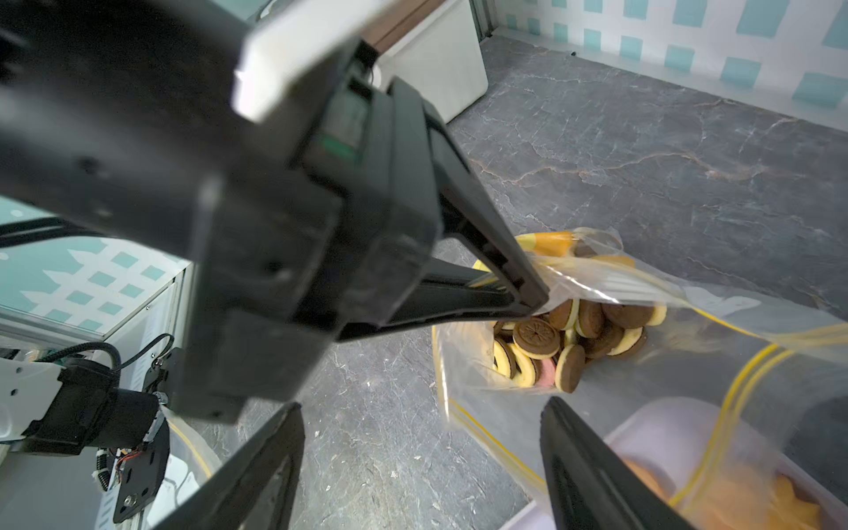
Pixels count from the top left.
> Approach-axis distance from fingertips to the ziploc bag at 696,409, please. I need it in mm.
63
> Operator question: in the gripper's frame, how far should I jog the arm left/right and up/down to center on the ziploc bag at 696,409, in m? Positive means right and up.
[+0.171, -0.072]
